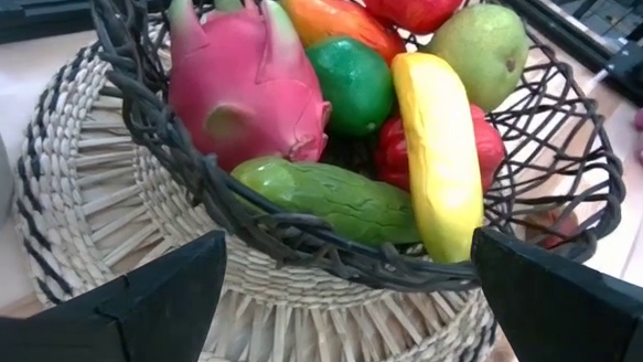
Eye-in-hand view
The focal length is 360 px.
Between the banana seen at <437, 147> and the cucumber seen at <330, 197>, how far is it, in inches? 2.7 inches
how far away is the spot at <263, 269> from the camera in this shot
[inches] 8.8 inches
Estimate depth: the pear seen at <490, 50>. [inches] 10.2 inches
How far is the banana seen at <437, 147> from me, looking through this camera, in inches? 7.6 inches
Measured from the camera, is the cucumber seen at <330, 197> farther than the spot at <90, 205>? No
